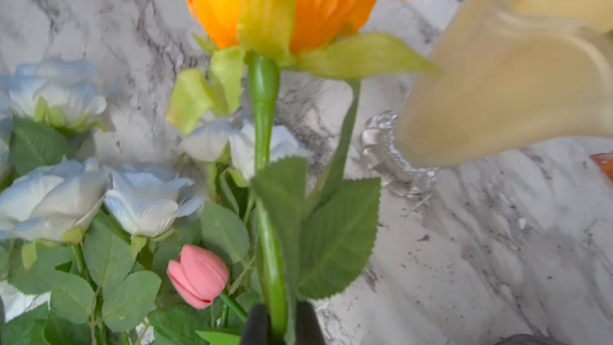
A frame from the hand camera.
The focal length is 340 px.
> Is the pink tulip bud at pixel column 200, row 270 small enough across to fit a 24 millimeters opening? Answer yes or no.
No
